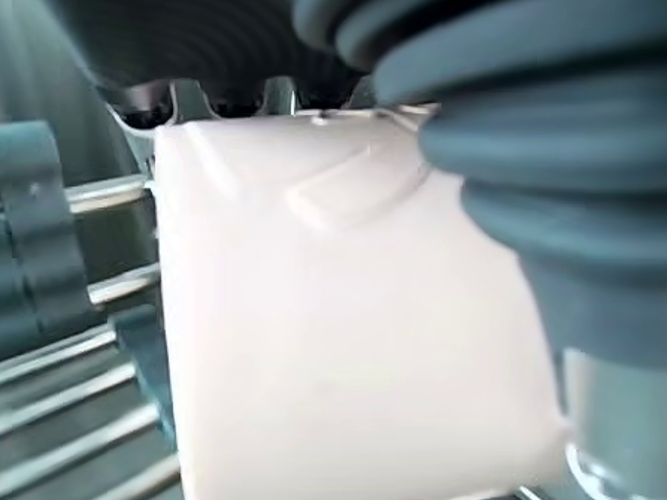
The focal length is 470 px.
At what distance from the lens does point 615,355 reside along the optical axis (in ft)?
0.230

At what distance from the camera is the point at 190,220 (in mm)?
79

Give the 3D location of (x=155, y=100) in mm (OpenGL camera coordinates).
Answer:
(-41, 34, -105)

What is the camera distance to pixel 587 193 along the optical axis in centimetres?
5.3

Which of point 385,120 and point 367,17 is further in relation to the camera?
point 385,120

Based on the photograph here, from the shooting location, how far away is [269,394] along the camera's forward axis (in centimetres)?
7.7

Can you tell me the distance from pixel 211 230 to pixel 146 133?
0.183 ft

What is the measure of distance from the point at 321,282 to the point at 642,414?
5.4 cm

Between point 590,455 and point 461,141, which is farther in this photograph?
point 590,455

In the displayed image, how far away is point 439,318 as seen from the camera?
0.078m

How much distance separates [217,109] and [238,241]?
0.041 m

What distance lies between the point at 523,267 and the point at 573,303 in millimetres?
11

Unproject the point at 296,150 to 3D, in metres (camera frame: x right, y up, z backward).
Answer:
(-0.007, 0.018, -0.083)

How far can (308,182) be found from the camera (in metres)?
0.080

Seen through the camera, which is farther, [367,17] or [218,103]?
[218,103]

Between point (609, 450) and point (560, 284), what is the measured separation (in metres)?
0.033

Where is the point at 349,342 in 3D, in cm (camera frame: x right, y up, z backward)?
(0.3, -1.5, -7.8)

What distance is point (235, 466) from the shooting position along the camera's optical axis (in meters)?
0.078

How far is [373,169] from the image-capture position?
8.0 cm

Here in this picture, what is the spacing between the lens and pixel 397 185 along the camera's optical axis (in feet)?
0.257

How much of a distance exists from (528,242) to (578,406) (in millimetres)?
34
